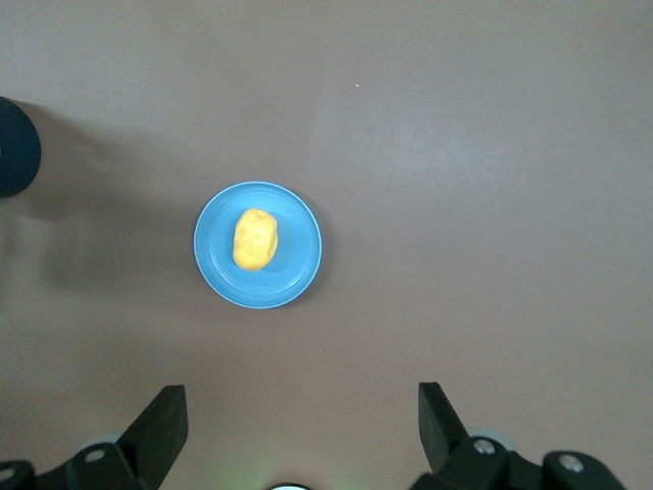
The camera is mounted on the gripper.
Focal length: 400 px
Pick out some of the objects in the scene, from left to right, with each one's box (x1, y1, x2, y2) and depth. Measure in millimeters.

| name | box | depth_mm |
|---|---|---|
| dark blue cup | [0, 97, 41, 197] | 572 |
| blue plate | [194, 182, 321, 308] | 622 |
| yellow potato | [233, 208, 278, 271] | 569 |

